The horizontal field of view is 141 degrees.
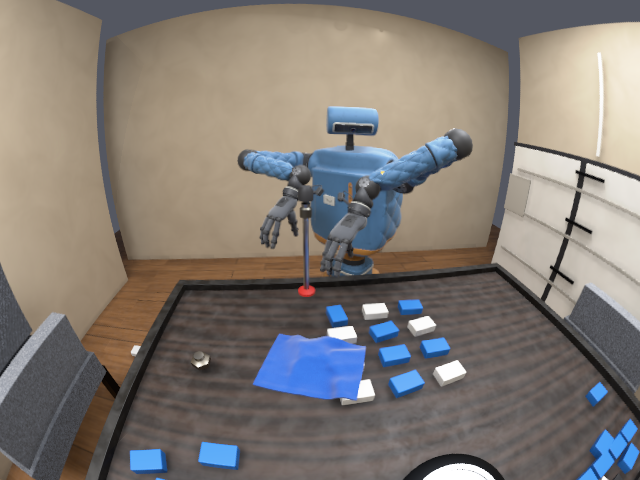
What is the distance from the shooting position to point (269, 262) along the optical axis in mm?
2632

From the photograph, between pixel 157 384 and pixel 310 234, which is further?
pixel 310 234

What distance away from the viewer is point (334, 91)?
2.135 metres

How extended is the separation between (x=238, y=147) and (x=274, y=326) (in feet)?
6.435

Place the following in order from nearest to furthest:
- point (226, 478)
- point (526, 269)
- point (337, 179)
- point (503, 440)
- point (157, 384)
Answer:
1. point (226, 478)
2. point (503, 440)
3. point (157, 384)
4. point (337, 179)
5. point (526, 269)

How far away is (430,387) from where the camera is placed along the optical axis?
0.551m

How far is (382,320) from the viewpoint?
806 mm

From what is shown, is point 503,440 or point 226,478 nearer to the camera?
point 226,478

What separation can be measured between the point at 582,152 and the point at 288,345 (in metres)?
2.500

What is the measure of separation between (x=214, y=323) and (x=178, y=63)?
2.428 meters

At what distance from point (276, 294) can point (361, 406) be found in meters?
0.524

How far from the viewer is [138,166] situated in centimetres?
216.4

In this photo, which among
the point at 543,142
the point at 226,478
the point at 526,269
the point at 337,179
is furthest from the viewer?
the point at 543,142

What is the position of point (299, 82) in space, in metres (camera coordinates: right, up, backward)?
(-0.186, 1.432, -2.069)

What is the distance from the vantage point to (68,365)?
582 mm

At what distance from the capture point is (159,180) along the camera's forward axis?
2.261 meters

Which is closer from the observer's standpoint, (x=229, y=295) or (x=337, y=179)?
(x=229, y=295)

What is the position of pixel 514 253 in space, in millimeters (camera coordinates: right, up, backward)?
(1479, -103, -1598)

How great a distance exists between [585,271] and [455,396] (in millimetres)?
1303

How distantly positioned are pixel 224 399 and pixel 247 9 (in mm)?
2826

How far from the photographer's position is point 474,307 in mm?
839

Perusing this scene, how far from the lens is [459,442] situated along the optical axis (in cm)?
39.3

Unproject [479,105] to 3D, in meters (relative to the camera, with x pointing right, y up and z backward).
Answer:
(1.791, 1.510, -2.273)
